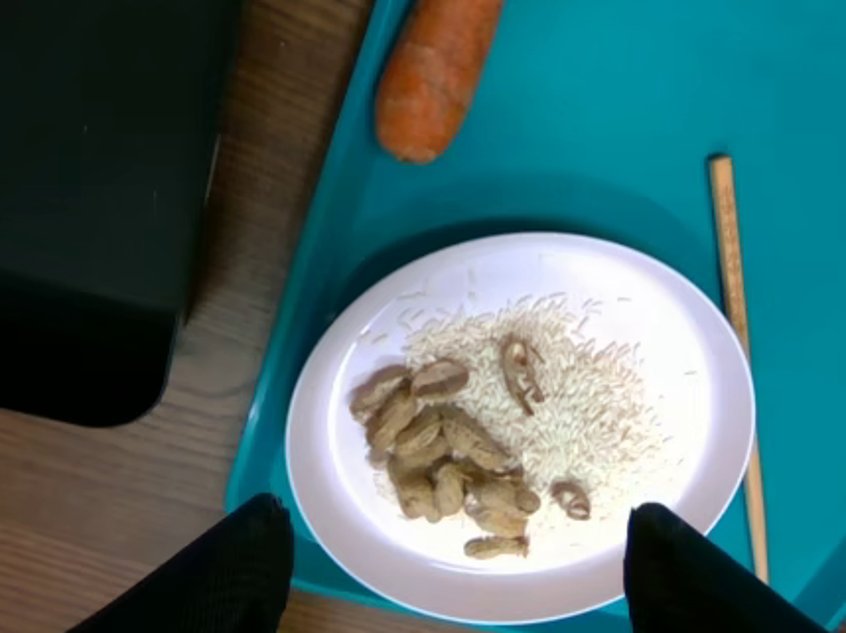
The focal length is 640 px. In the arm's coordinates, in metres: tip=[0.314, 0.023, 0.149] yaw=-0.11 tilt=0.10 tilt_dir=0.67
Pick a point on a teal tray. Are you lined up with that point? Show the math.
Teal tray: at (777, 54)
Going straight down, the gripper lands at: (430, 252)
Gap right in the picture ≈ 0.119 m
Gap up in the picture ≈ 0.065 m
Picture right, in the arm's axes = (cos(yaw), sin(yaw)) = (cos(-0.11), sin(-0.11)) = (0.994, -0.110)
Picture up, in the arm's axes = (-sin(yaw), cos(yaw)) = (0.110, 0.994)
Move = gap right × picture right + gap up × picture up = 0.119 × (0.994, -0.110) + 0.065 × (0.110, 0.994) = (0.125, 0.052) m
New position = tip + move = (0.314, 0.023) + (0.125, 0.052) = (0.439, 0.075) m
Length of the move = √(0.125² + 0.052²) = 0.135 m
Lined up (within 0.02 m)? 0.135 ≥ 0.02, so no
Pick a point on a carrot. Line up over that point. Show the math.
Carrot: at (430, 75)
Going straight down, the gripper lands at: (430, 252)
Gap right in the picture ≈ 0.000 m
Gap up in the picture ≈ 0.058 m
Picture right, in the arm's axes = (cos(yaw), sin(yaw)) = (cos(-0.11), sin(-0.11)) = (0.994, -0.110)
Picture up, in the arm's axes = (-sin(yaw), cos(yaw)) = (0.110, 0.994)
Move = gap right × picture right + gap up × picture up = 0.000 × (0.994, -0.110) + 0.058 × (0.110, 0.994) = (0.006, 0.058) m
New position = tip + move = (0.314, 0.023) + (0.006, 0.058) = (0.320, 0.081) m
Length of the move = √(0.006² + 0.058²) = 0.058 m
Lined up before the move (within 0.02 m)? 0.058 ≥ 0.02, so no
